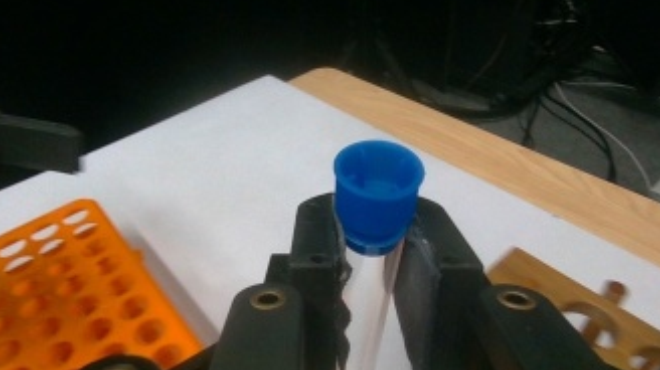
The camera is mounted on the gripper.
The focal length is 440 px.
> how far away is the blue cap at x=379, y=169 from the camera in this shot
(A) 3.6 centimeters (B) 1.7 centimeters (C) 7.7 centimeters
C
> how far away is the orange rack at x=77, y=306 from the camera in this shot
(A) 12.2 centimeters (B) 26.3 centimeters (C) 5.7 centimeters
B
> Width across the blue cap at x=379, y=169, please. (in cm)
1.3 centimeters
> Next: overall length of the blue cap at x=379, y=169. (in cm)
2.0 centimeters
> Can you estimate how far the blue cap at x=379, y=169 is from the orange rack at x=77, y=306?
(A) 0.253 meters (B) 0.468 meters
A
